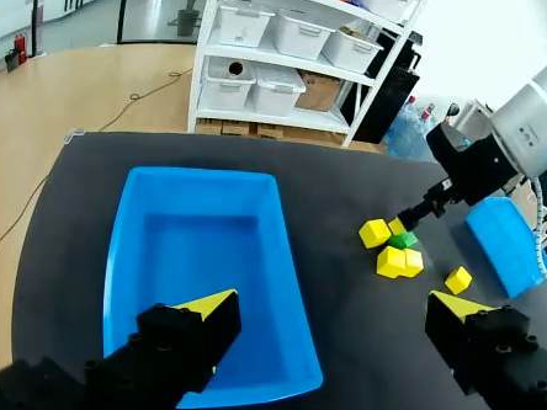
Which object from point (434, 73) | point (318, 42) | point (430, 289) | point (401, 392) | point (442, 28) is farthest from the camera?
point (434, 73)

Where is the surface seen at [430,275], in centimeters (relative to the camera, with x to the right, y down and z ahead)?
(24.4, 11.5, 34.6)

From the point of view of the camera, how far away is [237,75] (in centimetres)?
131.0

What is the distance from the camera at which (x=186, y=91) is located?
1.752 m

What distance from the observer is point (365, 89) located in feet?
5.301

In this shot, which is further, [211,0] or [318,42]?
[318,42]

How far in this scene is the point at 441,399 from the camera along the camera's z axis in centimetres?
21.0

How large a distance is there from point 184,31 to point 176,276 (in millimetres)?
2807

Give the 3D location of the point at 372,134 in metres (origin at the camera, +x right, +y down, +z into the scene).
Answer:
(0.764, -0.559, 1.881)

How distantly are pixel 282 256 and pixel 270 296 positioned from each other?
0.191ft

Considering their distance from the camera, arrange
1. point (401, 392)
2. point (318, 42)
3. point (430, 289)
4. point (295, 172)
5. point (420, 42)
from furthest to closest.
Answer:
point (420, 42) → point (318, 42) → point (295, 172) → point (430, 289) → point (401, 392)

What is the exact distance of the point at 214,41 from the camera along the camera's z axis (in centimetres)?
120.0

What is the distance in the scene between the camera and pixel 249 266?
0.296 m

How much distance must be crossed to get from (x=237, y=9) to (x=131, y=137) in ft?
3.523

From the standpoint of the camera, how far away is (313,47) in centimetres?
124.1

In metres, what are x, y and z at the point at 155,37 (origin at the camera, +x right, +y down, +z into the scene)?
(-1.377, -1.723, 2.154)

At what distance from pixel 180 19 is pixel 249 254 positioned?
280.4 centimetres

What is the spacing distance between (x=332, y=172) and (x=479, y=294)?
35.9 cm

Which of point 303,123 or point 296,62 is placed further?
point 303,123

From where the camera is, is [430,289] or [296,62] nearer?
[430,289]

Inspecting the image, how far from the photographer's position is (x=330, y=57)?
134.6cm

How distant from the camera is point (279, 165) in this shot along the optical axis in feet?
1.393

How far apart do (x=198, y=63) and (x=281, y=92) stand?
0.522 meters
